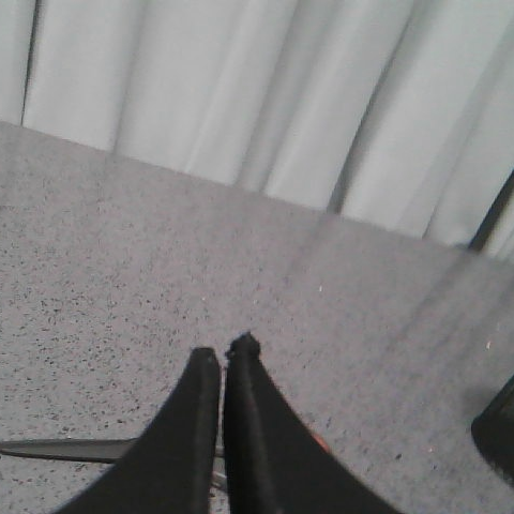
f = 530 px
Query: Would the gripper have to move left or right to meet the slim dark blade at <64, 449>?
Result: left
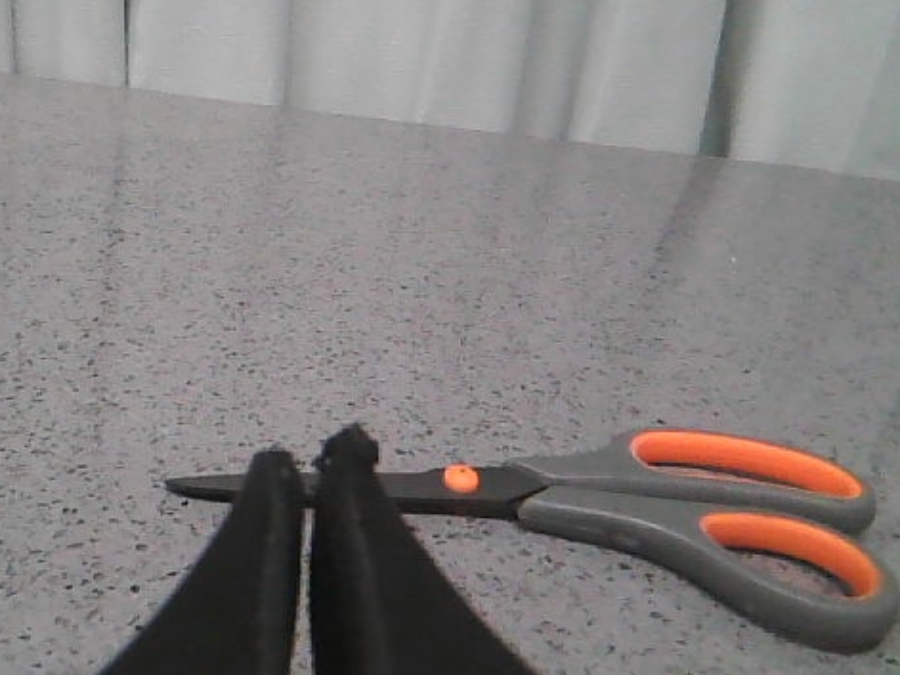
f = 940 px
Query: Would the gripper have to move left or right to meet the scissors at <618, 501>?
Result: right
